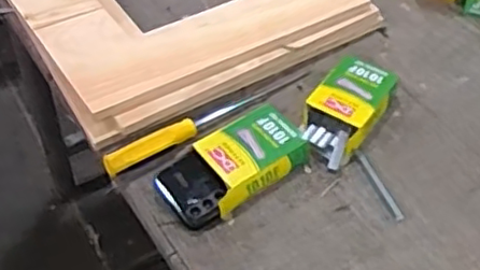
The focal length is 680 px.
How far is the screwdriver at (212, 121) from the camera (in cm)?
82.0
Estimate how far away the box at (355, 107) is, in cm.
82.7
